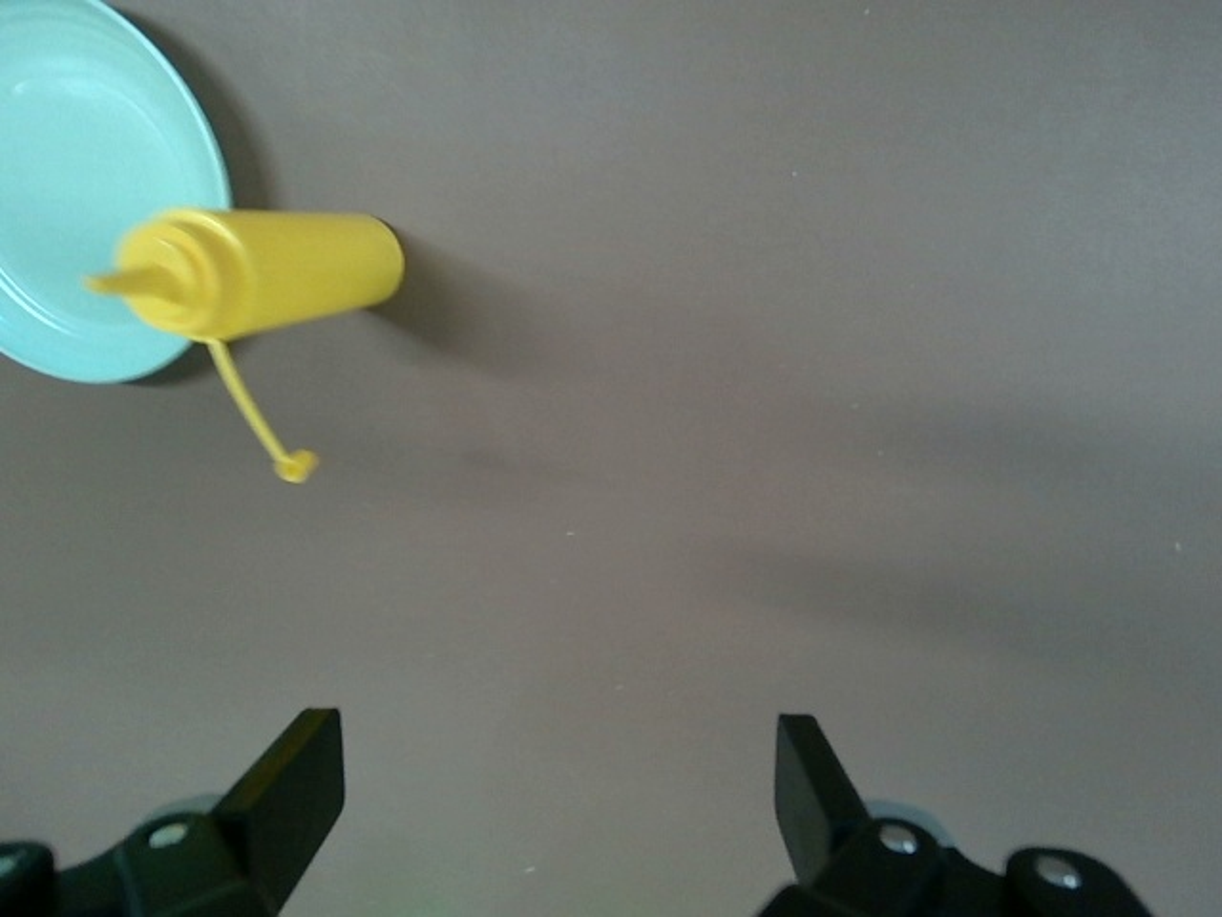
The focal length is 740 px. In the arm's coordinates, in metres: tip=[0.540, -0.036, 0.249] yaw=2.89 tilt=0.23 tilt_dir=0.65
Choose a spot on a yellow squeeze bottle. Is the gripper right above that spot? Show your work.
Yellow squeeze bottle: pixel (214, 277)
Spot straight below the gripper: (658, 437)
Offset right in the picture ≈ -0.141 m
Offset up in the picture ≈ 0.093 m
Picture right, in the arm's axes = (cos(yaw), sin(yaw)) = (cos(2.89), sin(2.89)) = (-0.969, 0.249)
Picture up, in the arm's axes = (-sin(yaw), cos(yaw)) = (-0.249, -0.969)
Move = offset right * picture right + offset up * picture up = -0.141 * (-0.969, 0.249) + 0.093 * (-0.249, -0.969) = (0.113, -0.125) m
Goal = tip + move = (0.540, -0.036) + (0.113, -0.125) = (0.653, -0.161) m
Length of the move = sqrt(0.113^2 + (-0.125)^2) = 0.169 m
Lined up (within 0.02 m)? 0.169 >= 0.02, so no
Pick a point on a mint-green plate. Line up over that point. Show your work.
Mint-green plate: pixel (107, 144)
Spot straight below the gripper: (658, 437)
Offset right in the picture ≈ -0.291 m
Offset up in the picture ≈ 0.155 m
Picture right, in the arm's axes = (cos(yaw), sin(yaw)) = (cos(2.89), sin(2.89)) = (-0.969, 0.249)
Picture up, in the arm's axes = (-sin(yaw), cos(yaw)) = (-0.249, -0.969)
Move = offset right * picture right + offset up * picture up = -0.291 * (-0.969, 0.249) + 0.155 * (-0.249, -0.969) = (0.243, -0.223) m
Goal = tip + move = (0.540, -0.036) + (0.243, -0.223) = (0.783, -0.259) m
Length of the move = sqrt(0.243^2 + (-0.223)^2) = 0.330 m
Lined up to begin with (within 0.02 m)? 0.330 >= 0.02, so no
